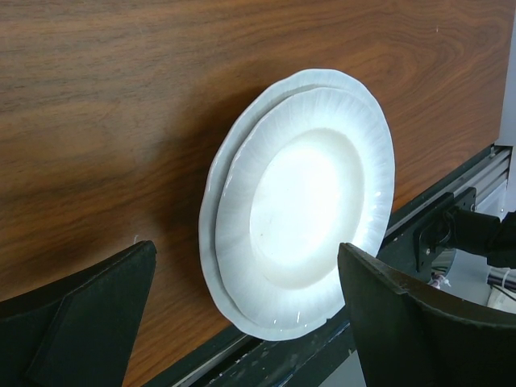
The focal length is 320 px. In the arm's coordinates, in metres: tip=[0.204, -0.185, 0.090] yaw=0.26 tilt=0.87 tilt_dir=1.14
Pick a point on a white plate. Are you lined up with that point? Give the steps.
White plate: pixel (307, 80)
Where the gripper would land, going straight down: (205, 226)
Gap right in the picture ≈ 0.076 m
Gap up in the picture ≈ 0.086 m
Picture right, in the arm's axes = (cos(yaw), sin(yaw)) = (cos(0.26), sin(0.26)) = (0.966, 0.257)
Picture up, in the arm's axes = (-sin(yaw), cos(yaw)) = (-0.257, 0.966)
Move = gap right × picture right + gap up × picture up = 0.076 × (0.966, 0.257) + 0.086 × (-0.257, 0.966) = (0.051, 0.103) m
Target = tip + move = (0.204, -0.185) + (0.051, 0.103) = (0.255, -0.082) m
Distance to move = √(0.051² + 0.103²) = 0.115 m
Lined up (within 0.02 m)? 0.115 ≥ 0.02, so no
